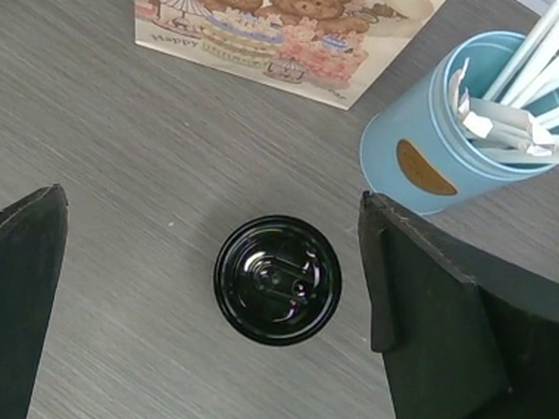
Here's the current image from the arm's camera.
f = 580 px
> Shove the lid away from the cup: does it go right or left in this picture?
left
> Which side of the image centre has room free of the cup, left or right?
left
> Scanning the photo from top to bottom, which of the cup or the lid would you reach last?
the lid
